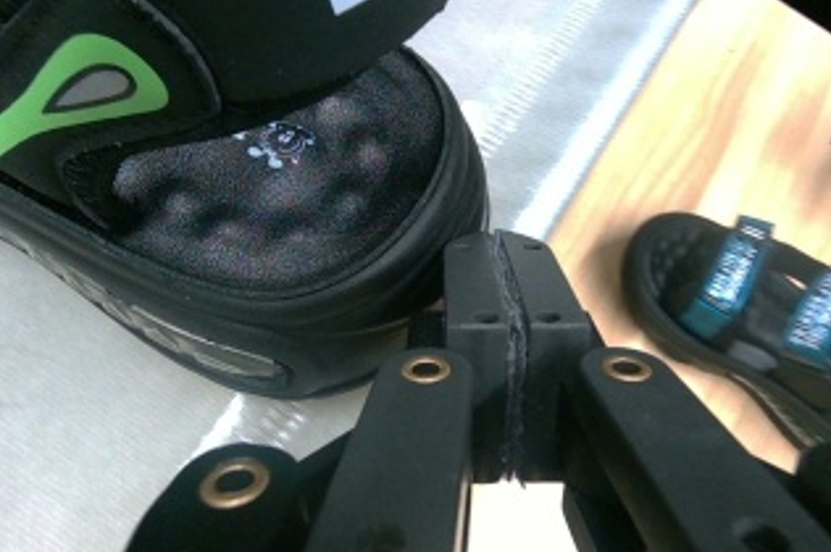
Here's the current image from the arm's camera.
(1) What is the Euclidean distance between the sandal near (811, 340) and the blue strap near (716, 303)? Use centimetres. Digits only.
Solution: 4.3
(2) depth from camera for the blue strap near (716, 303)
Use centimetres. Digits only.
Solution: 27.9
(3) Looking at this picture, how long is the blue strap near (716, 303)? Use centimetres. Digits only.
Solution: 6.9
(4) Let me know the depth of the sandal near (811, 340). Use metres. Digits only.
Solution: 0.256
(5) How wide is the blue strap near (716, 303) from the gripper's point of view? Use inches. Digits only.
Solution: 0.8
